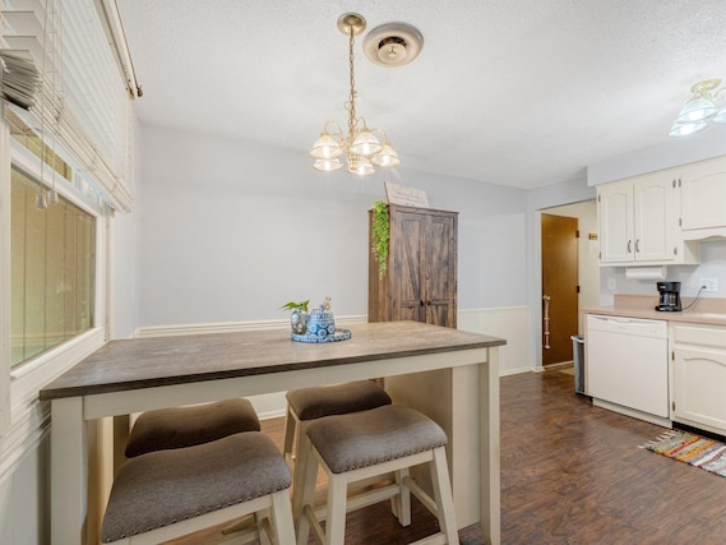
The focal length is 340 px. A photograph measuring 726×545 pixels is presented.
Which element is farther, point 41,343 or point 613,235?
point 613,235

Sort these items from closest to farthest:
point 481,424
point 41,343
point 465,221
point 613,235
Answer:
point 41,343 → point 481,424 → point 613,235 → point 465,221

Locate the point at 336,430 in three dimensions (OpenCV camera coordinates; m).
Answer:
(-0.10, 0.60, 1.30)

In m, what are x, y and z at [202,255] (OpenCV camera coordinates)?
(-1.35, -0.14, 2.91)

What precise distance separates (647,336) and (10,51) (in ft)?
13.0

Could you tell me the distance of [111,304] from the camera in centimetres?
180

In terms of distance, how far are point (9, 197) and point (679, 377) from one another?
13.0ft

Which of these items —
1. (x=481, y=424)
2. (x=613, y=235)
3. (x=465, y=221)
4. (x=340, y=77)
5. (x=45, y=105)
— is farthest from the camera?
(x=465, y=221)

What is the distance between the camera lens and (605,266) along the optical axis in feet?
11.3

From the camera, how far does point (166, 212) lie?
9.19ft

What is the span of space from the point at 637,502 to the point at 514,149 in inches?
110

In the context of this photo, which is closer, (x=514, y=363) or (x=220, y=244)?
(x=220, y=244)

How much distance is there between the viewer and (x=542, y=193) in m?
4.37

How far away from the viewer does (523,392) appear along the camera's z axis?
3.60m

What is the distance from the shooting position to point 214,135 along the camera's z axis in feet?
9.69

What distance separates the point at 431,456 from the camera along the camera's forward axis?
4.34ft

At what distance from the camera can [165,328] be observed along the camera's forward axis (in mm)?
2778

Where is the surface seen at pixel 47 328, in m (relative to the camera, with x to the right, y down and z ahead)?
(-1.02, 0.18, 1.14)

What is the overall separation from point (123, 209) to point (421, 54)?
1.77m

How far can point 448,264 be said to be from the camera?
3466mm

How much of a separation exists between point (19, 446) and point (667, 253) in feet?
13.6

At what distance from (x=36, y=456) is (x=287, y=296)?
230 centimetres
